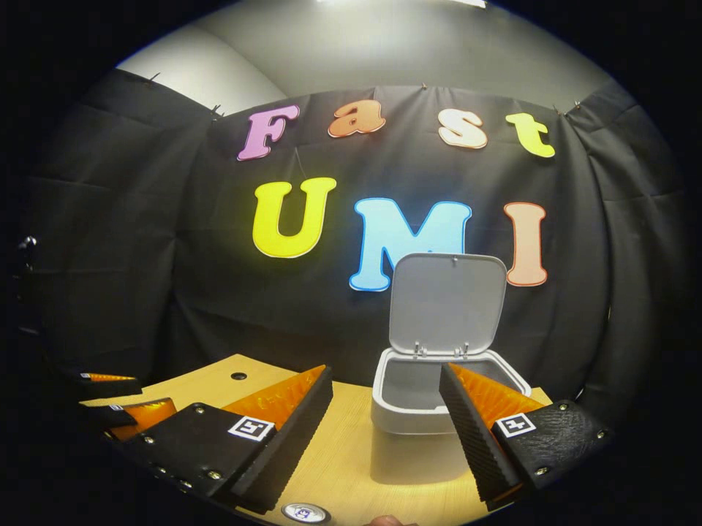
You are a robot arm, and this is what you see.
- From the camera, how far is the spot at pixel (382, 290)?
- ~66.2 centimeters
- From the camera, how far is the spot at pixel (224, 215)?
- ~78.1 centimeters
- From the camera, how far is the spot at pixel (404, 122)?
- ~69.6 centimeters
- From the camera, how far is the spot at pixel (242, 358)?
- ~72.0 centimeters
- From the camera, how far is the spot at pixel (537, 235)?
- ~55.6 centimeters
